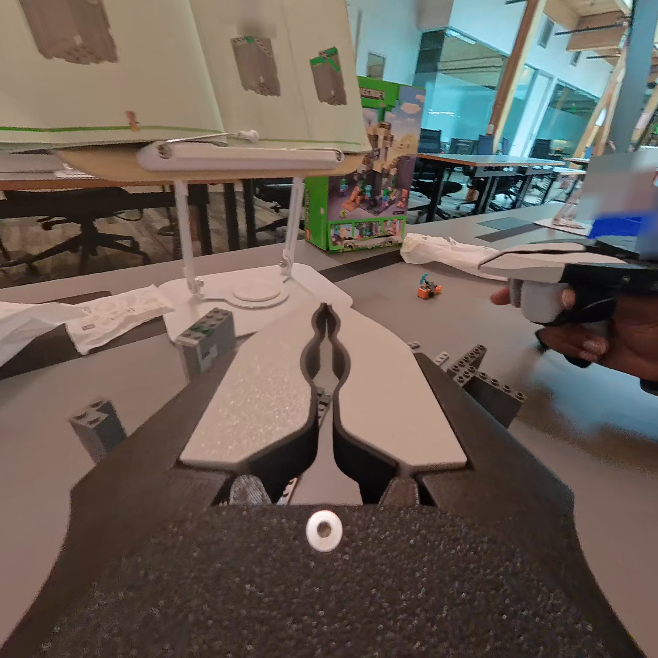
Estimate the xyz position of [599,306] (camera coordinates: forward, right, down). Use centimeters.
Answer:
(22.8, 20.8, -1.7)

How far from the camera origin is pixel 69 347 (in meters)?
0.289

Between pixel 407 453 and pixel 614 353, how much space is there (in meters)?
0.305

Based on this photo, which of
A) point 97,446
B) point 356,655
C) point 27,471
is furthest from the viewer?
point 27,471

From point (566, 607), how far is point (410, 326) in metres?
0.338

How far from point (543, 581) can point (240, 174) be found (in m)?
0.338

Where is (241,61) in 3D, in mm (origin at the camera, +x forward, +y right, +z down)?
(275, -81, -250)

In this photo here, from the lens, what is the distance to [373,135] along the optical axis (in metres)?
0.498

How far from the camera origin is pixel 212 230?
2.800m

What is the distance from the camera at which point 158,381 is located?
0.864 feet

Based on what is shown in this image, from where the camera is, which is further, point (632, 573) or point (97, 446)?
point (632, 573)

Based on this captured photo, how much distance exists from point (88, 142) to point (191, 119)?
7.7 centimetres

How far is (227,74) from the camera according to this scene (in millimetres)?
268

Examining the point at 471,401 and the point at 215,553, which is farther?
the point at 471,401

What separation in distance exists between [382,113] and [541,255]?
401 millimetres

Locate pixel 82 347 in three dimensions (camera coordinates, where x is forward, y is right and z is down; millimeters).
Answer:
(282, -232, 17)

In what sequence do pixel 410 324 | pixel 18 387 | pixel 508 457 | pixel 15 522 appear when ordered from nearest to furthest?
pixel 508 457 < pixel 15 522 < pixel 18 387 < pixel 410 324

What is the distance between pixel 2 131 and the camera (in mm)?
189

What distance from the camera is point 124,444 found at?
0.066m

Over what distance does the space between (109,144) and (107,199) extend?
1.481 metres

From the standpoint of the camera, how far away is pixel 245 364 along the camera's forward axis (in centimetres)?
8.9

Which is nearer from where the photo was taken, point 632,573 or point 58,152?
point 632,573

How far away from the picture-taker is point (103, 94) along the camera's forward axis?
211 mm
